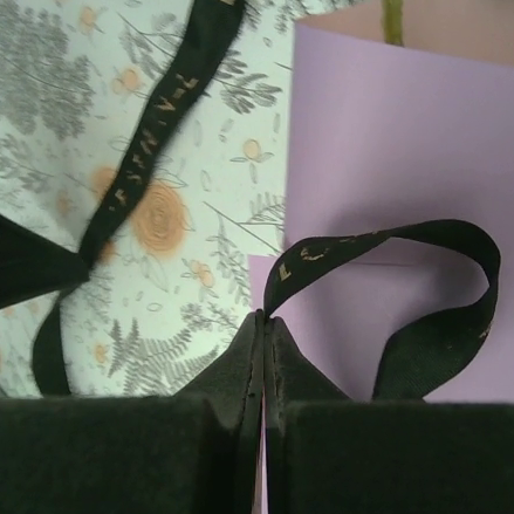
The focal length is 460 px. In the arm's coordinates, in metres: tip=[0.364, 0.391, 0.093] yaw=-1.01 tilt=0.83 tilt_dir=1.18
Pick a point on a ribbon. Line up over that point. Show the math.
Ribbon: pixel (162, 132)
Going straight down, the gripper lands at: (342, 283)
Error right in the picture ≈ -0.113 m
Error up in the picture ≈ 0.067 m
Picture right, in the arm's axes = (cos(yaw), sin(yaw)) = (cos(-1.01), sin(-1.01)) = (0.532, -0.847)
Picture up, in the arm's axes = (-sin(yaw), cos(yaw)) = (0.847, 0.532)
Move = error right · picture right + error up · picture up = -0.113 · (0.532, -0.847) + 0.067 · (0.847, 0.532) = (-0.003, 0.131) m
Goal = tip + move = (0.364, 0.391) + (-0.003, 0.131) = (0.361, 0.522) m
Distance to move = √((-0.003)² + 0.131²) = 0.131 m
Lined up to begin with (within 0.02 m)? 0.131 ≥ 0.02, so no
